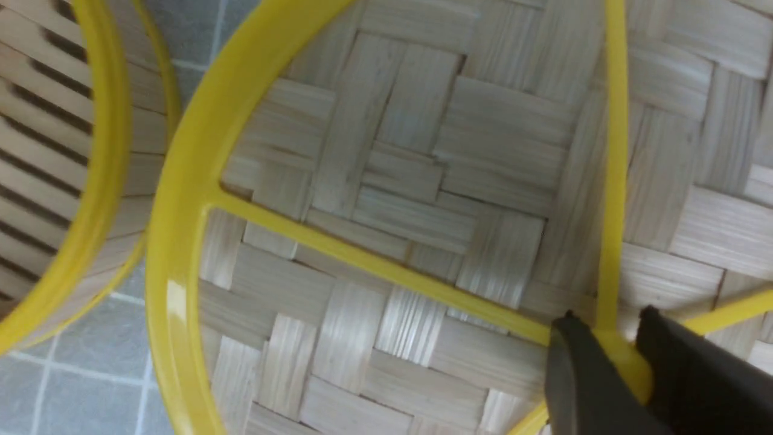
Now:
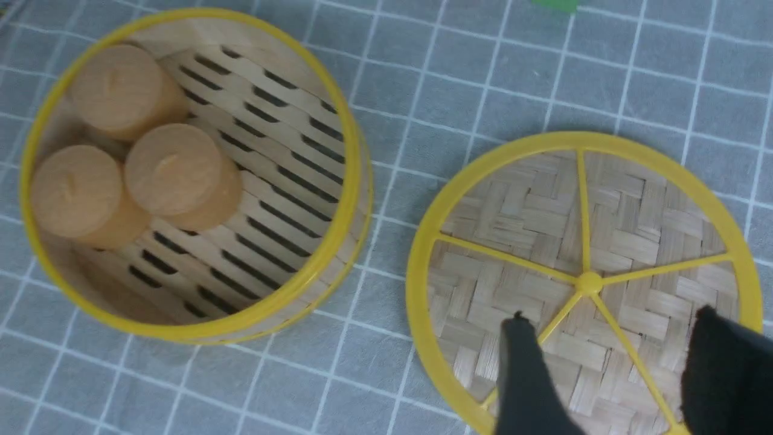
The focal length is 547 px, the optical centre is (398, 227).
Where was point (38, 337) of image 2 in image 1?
out of view
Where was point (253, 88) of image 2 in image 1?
out of view
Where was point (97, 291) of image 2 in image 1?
out of view
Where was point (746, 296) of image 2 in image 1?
hidden
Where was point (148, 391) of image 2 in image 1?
out of view
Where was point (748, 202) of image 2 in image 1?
hidden
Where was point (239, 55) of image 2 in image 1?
out of view
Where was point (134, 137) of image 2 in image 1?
out of view
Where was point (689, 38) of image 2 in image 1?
out of view
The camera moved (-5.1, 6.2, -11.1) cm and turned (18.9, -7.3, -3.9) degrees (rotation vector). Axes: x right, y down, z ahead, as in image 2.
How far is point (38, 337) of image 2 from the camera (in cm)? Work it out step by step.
Match in image 1: out of view, so can't triangulate
Depth by eye ≈ 40.9 cm
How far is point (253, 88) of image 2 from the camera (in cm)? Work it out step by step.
Match in image 1: out of view, so can't triangulate
Depth by eye ≈ 40.2 cm
